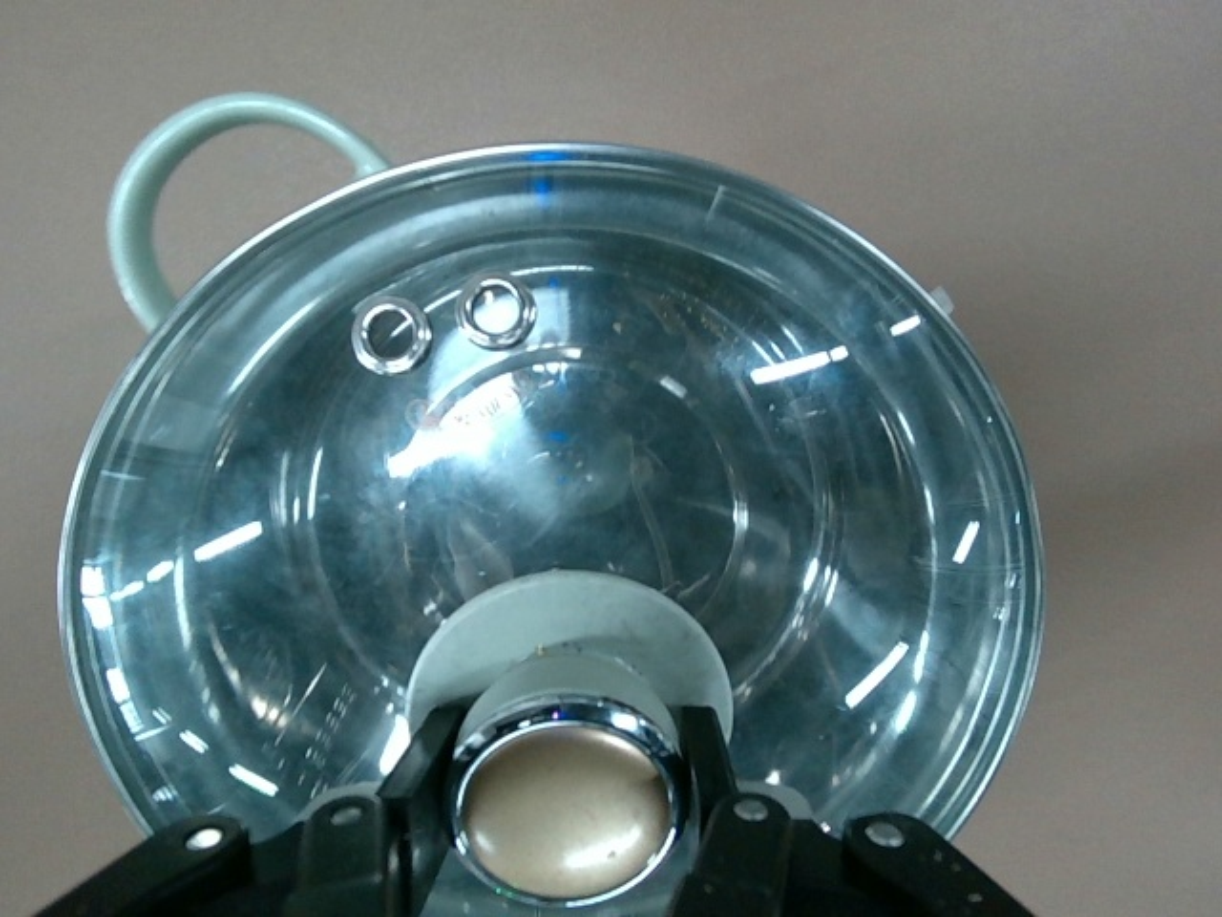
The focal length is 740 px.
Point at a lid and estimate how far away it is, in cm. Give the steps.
Location: (493, 367)
Endpoints: (76, 494), (1029, 486)
Apparent span = sqrt((1029 - 76)^2 + (494 - 486)^2) = 953 px
Real span: about 23.4 cm
Depth = focal length * real span / apparent span = 740 * 23.4 / 953 = 18.2 cm
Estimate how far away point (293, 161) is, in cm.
28.0
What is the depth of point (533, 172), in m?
0.169
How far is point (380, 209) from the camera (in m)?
0.168
